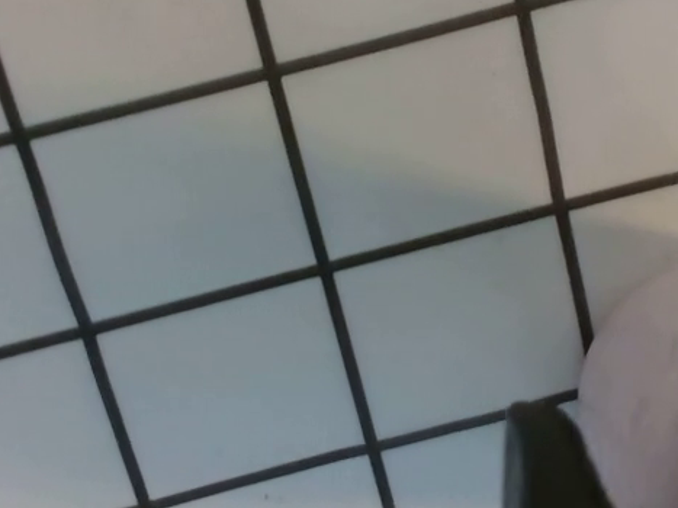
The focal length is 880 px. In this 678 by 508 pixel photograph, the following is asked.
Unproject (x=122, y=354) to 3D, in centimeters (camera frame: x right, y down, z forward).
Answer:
(-5.1, 2.4, 20.9)

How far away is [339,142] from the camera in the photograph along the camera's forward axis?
7.95 inches

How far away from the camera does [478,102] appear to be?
20.2cm

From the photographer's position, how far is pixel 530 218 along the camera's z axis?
0.682ft

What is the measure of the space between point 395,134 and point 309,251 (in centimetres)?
3.4

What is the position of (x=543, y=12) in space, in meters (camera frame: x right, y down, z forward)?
(0.046, -0.055, 0.199)

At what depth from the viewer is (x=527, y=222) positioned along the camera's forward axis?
20.8 centimetres

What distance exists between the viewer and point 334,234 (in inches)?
8.11

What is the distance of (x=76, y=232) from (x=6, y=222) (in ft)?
0.050

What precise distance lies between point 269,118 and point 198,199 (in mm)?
25

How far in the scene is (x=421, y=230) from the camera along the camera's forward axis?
0.207 meters

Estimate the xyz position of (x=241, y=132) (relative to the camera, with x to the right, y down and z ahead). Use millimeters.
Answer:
(-22, -28, 200)

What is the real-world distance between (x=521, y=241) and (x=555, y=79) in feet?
0.126

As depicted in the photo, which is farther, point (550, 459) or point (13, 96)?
point (13, 96)

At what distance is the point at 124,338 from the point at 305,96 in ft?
0.232

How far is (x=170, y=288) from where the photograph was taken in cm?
20.6

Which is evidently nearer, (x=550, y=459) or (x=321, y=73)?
(x=550, y=459)

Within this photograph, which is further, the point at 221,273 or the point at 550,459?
the point at 221,273

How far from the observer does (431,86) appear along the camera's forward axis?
0.658 feet

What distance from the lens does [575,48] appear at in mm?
201

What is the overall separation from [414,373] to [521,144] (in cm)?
6.0
